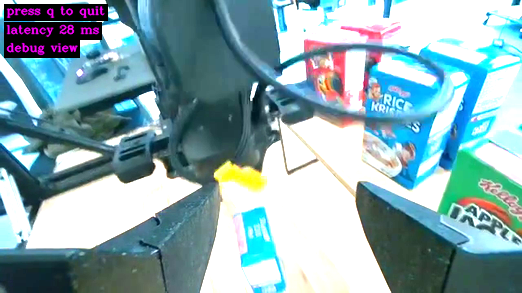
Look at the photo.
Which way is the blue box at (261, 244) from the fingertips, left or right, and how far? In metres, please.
Left: 0.017 m.
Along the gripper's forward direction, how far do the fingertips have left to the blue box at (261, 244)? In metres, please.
0.140 m.
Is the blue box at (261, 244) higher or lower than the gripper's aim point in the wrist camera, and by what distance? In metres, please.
Down: 0.149 m.
